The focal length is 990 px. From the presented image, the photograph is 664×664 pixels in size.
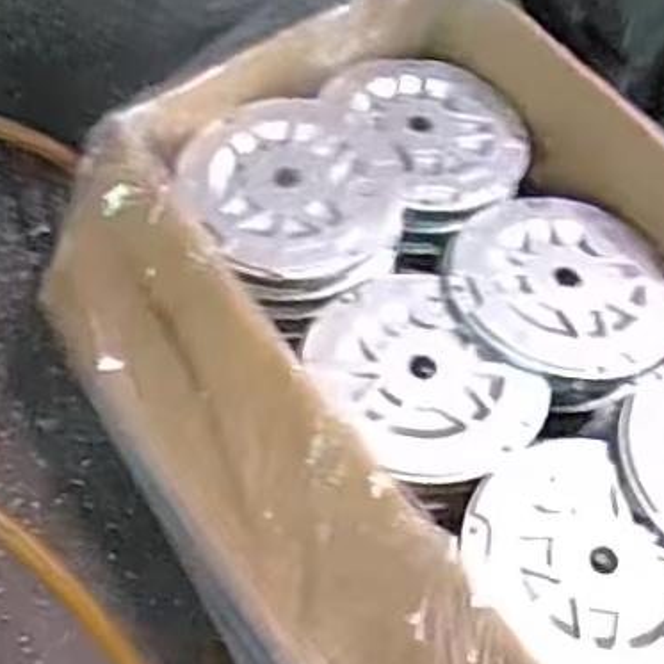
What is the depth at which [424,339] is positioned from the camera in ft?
1.91

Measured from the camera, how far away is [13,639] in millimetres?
642

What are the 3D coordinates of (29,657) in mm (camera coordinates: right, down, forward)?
(-200, 216, 628)

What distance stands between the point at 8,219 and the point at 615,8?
0.50 m

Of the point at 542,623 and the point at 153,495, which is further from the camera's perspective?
the point at 153,495

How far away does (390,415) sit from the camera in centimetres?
55.6

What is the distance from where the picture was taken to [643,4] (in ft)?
2.52

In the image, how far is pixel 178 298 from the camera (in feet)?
1.81

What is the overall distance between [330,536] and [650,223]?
0.29 metres

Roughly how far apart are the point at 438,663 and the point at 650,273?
0.29 meters

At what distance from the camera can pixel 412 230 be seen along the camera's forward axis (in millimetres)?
615

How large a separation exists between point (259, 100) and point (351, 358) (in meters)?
0.18

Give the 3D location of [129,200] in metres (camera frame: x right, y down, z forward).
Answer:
(-0.116, -0.074, 0.567)

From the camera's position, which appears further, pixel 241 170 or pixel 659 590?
pixel 241 170

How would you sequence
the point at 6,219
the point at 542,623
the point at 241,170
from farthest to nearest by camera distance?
1. the point at 6,219
2. the point at 241,170
3. the point at 542,623

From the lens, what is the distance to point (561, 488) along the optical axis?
0.53m

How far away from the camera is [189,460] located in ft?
1.80

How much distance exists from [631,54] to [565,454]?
1.230 ft

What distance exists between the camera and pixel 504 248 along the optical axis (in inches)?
24.40

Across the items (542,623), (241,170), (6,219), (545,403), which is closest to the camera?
(542,623)

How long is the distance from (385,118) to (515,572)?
0.30 meters

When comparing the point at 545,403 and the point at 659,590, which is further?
the point at 545,403

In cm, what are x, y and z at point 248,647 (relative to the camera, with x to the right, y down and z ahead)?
(-4.6, 17.4, 53.4)
